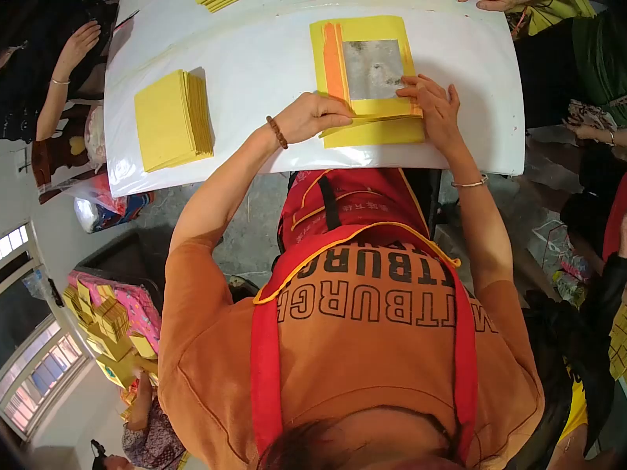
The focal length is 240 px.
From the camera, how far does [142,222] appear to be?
174.3cm

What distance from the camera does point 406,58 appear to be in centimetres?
28.5

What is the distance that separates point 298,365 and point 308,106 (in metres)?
0.29

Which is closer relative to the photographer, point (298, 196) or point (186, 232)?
point (186, 232)

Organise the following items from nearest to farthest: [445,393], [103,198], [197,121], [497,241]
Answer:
[445,393]
[497,241]
[197,121]
[103,198]

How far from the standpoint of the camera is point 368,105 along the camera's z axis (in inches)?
12.82

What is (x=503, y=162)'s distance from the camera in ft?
1.05

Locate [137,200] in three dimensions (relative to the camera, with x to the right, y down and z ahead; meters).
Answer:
(-1.268, -0.253, 1.379)

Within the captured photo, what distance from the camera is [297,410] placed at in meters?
0.13

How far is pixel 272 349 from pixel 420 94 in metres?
0.35

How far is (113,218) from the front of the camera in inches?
56.74

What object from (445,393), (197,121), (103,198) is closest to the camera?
(445,393)

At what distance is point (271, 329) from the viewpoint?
7.30 inches

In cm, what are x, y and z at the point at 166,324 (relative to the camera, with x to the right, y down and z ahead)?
(-13.8, 8.3, 18.3)

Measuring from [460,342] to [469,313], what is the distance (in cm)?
3.3

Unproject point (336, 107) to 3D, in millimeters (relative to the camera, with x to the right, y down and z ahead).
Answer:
(31, -175, 298)

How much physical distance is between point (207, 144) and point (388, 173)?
0.36m

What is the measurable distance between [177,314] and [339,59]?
1.327 ft

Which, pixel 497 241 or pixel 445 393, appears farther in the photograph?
pixel 497 241

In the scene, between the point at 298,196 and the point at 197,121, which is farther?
the point at 298,196

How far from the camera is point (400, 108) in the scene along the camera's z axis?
1.014 feet

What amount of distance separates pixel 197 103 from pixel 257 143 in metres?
0.20

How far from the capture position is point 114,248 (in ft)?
4.88
